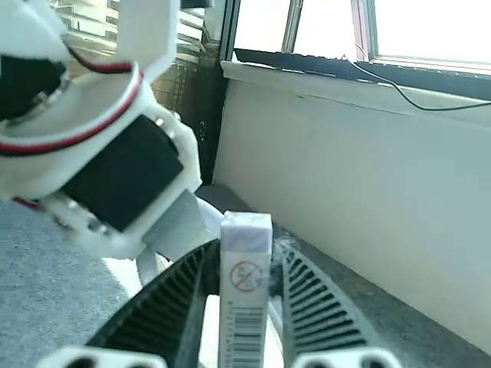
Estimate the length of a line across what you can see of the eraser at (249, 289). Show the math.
Real span ~ 1.6 cm
Edges: (219, 289), (267, 290)
Apparent span = sqrt((267 - 219)**2 + (290 - 289)**2) = 48 px
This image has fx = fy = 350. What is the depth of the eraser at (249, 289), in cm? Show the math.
Depth = focal length * real span / apparent span = 350 * 1.6 / 48 = 11.7 cm
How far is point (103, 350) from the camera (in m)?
0.074
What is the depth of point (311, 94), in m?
0.548
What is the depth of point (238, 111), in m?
0.697
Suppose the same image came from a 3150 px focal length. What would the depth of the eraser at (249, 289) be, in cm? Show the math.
Depth = focal length * real span / apparent span = 3150 * 1.6 / 48 = 105.0 cm
